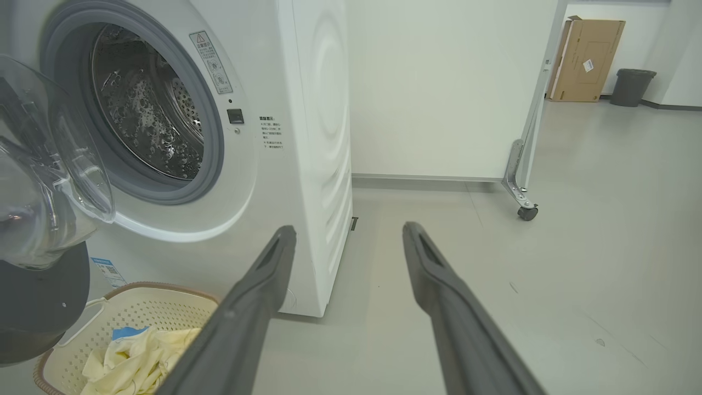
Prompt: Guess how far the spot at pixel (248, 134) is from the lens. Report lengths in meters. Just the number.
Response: 0.417

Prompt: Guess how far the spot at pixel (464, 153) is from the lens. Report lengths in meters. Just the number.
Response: 1.026

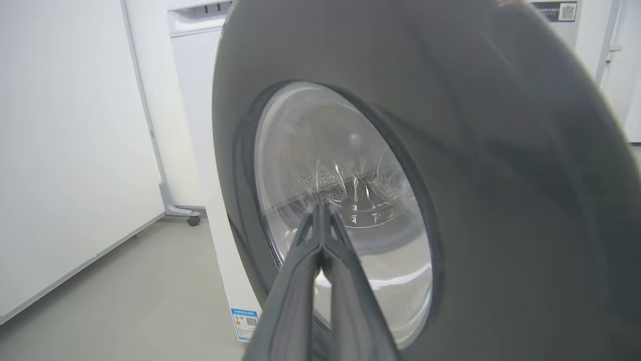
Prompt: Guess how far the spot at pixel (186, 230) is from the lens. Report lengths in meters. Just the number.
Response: 1.184

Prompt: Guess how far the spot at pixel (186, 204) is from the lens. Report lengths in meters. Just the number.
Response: 1.259

